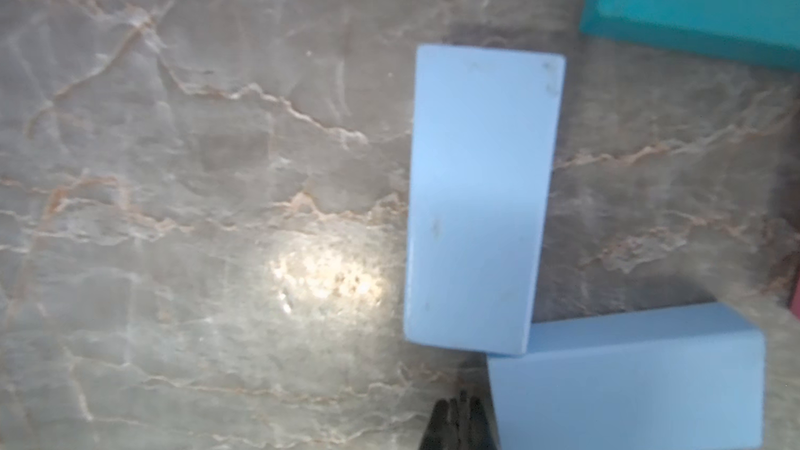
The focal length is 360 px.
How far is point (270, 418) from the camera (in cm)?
10.7
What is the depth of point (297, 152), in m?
0.089
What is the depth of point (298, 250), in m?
0.095
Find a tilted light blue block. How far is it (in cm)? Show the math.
Pixel: (624, 385)
Edges: (492, 395), (765, 373)
Size in pixels = sqrt((765 - 492)**2 + (395 - 373)**2) = 274 px
Real size ~ 6.0 cm
Distance = focal length * real size / size in pixels = 360 * 6.0 / 274 = 7.9 cm
